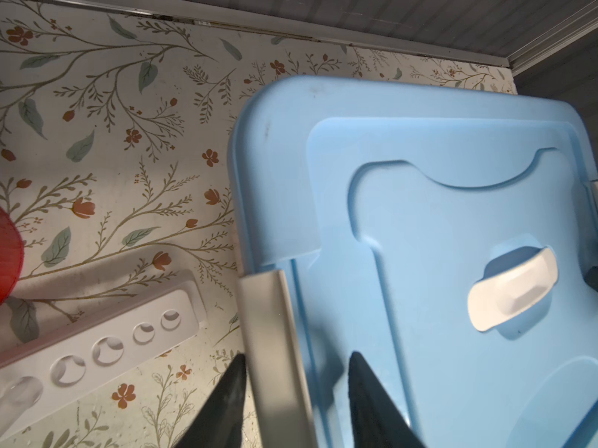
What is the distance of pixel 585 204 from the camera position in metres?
0.217

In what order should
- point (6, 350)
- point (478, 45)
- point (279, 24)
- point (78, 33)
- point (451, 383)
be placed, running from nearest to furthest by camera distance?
1. point (451, 383)
2. point (6, 350)
3. point (78, 33)
4. point (279, 24)
5. point (478, 45)

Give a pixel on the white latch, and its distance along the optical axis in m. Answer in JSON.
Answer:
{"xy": [268, 330], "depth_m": 0.086}

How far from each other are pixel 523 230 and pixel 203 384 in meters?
0.280

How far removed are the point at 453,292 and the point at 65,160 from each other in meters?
0.302

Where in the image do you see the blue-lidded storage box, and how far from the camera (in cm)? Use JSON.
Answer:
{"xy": [442, 217], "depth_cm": 13.5}

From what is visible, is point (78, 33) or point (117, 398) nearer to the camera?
point (117, 398)

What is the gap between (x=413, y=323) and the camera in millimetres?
115

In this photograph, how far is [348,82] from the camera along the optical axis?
0.115m

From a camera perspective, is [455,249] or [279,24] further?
[279,24]

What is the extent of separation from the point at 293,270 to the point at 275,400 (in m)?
0.040

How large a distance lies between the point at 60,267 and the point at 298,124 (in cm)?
22.7

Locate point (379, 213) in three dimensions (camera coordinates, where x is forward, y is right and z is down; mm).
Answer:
(116, 37, -5)

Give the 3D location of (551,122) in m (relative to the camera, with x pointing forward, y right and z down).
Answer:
(0.206, 0.207, -0.078)

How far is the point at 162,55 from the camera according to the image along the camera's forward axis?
0.851ft

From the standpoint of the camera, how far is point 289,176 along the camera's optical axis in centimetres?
9.7

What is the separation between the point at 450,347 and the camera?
124mm

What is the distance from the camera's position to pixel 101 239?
0.215m

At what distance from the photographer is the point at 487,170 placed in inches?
6.33
